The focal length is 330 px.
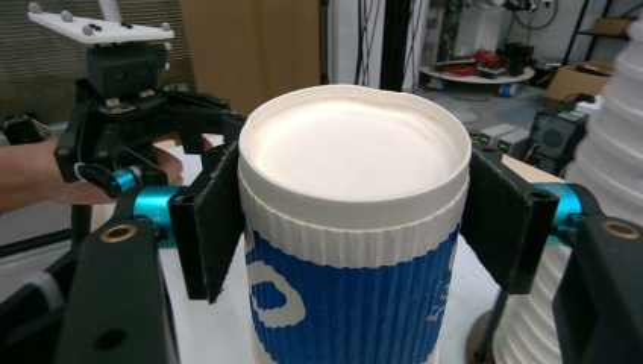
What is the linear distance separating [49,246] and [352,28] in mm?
1827

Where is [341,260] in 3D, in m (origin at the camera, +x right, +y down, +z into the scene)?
(0.004, 0.017, 0.073)

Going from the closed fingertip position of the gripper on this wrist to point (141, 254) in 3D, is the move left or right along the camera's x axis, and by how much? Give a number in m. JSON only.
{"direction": "left", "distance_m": 0.042}

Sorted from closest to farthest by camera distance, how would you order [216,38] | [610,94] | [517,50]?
[610,94] < [216,38] < [517,50]

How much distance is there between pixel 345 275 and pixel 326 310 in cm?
1.2

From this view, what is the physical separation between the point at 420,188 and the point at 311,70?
2088 mm

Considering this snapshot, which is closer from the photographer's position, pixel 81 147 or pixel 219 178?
pixel 219 178

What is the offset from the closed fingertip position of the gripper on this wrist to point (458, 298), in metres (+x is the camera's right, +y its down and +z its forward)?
(0.112, 0.097, 0.178)

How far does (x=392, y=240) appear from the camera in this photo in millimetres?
71

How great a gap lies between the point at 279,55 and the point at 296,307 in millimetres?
2001

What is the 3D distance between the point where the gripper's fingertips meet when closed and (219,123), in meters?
0.179

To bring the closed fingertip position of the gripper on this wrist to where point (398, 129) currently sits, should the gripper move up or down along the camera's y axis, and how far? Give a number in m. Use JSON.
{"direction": "up", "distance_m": 0.022}

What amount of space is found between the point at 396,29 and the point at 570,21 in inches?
93.29

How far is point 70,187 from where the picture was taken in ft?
0.903

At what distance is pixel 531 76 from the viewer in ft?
9.207

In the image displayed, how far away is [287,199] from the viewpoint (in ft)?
0.233

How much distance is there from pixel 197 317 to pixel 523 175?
441 mm

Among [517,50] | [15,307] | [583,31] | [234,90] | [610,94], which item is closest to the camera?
[15,307]

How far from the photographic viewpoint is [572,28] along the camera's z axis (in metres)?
2.759

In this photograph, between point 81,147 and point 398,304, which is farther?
point 81,147

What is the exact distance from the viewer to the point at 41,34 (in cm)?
187.7

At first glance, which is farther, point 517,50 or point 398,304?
point 517,50

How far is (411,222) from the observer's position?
0.232 feet

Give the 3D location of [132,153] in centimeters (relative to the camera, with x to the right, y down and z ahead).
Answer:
(-11.5, -1.7, 19.9)

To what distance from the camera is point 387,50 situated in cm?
142.3

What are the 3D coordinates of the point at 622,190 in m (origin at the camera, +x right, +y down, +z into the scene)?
(0.128, 0.004, 0.139)

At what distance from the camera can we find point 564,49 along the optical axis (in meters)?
2.832
